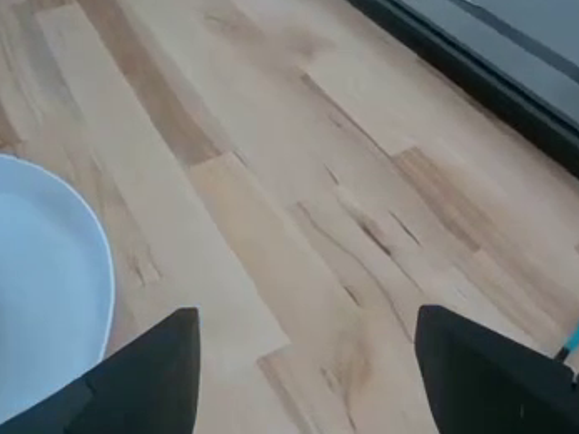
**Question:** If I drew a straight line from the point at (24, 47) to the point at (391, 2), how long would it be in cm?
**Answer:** 32.6

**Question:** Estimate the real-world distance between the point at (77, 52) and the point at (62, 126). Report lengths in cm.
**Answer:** 10.0

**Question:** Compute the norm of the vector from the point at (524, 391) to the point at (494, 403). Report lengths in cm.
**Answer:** 0.9

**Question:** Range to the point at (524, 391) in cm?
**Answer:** 7.2

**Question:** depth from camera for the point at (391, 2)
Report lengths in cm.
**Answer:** 49.2

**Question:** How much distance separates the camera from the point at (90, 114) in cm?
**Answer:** 40.6

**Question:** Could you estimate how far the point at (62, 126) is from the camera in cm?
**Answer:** 39.7

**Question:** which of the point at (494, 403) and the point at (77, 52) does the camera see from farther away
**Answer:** point at (77, 52)

